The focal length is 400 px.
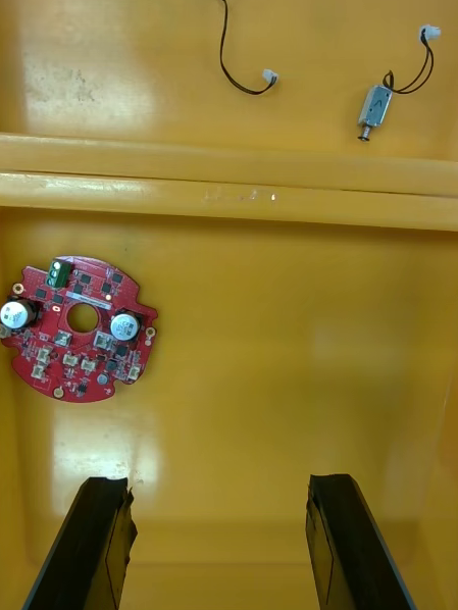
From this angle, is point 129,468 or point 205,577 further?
point 205,577

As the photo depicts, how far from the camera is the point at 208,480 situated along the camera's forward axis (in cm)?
29.3

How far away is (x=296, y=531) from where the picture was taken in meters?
0.310

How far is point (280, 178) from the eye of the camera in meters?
0.177

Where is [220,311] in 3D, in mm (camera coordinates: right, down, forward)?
(-5, 4, 258)

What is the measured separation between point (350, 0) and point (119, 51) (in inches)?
5.08

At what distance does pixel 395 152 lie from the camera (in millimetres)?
238

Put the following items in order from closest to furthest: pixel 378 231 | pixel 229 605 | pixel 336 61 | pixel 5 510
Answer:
pixel 336 61 → pixel 378 231 → pixel 5 510 → pixel 229 605

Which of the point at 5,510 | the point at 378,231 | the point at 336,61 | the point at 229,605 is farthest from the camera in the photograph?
the point at 229,605

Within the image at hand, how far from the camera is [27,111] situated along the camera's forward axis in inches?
8.76

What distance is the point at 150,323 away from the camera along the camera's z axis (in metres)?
0.254

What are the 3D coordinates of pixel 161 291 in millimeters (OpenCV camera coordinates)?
(-42, -9, 252)

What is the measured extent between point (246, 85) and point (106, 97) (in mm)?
79

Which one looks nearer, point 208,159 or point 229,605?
point 208,159

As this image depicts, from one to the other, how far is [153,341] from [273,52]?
0.601 ft

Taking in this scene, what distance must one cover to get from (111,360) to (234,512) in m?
0.153

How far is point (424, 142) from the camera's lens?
0.237m

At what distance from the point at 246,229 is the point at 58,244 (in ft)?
0.376

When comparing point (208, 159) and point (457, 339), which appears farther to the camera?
point (457, 339)

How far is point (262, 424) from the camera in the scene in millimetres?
282

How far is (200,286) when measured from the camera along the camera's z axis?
0.829 feet

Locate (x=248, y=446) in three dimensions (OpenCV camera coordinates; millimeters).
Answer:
(14, 101, 286)

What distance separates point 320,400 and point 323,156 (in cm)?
16.9
